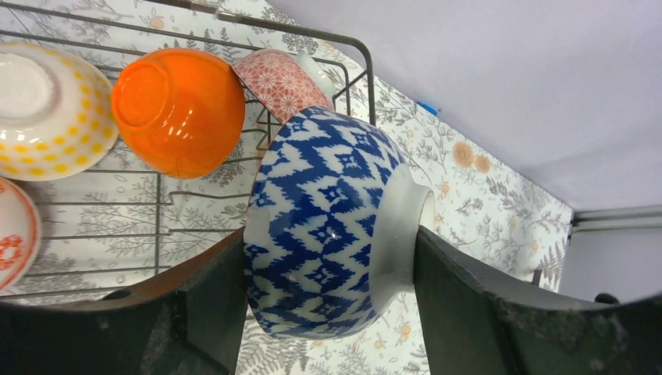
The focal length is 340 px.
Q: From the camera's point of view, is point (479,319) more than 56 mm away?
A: yes
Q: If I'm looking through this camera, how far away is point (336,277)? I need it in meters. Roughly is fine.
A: The camera is 0.11 m from point (336,277).
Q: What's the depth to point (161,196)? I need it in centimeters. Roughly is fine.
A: About 34 cm.
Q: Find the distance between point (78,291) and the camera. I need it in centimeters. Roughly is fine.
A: Somewhere near 30 cm.
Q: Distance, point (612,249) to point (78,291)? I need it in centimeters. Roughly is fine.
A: Looks like 74 cm.
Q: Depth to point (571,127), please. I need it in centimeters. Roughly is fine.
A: Roughly 43 cm.
